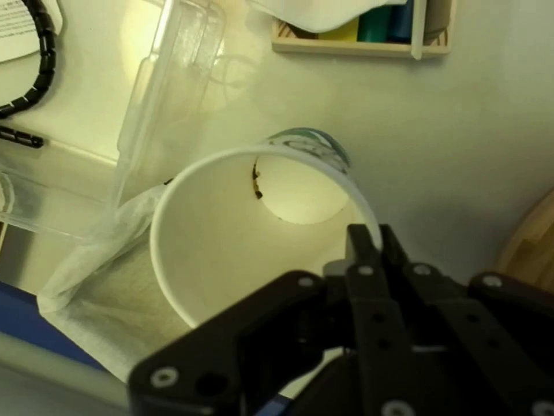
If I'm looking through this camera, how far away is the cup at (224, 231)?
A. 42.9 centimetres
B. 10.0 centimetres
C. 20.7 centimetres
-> C. 20.7 centimetres
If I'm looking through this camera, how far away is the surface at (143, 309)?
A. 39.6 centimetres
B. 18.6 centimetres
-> A. 39.6 centimetres
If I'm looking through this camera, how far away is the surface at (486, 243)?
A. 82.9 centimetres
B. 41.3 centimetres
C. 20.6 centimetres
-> B. 41.3 centimetres
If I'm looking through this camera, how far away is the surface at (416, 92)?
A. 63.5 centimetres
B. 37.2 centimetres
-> B. 37.2 centimetres
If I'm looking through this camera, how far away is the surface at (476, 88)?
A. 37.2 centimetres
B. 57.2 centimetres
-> A. 37.2 centimetres
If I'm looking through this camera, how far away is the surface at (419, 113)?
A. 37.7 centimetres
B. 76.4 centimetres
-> A. 37.7 centimetres
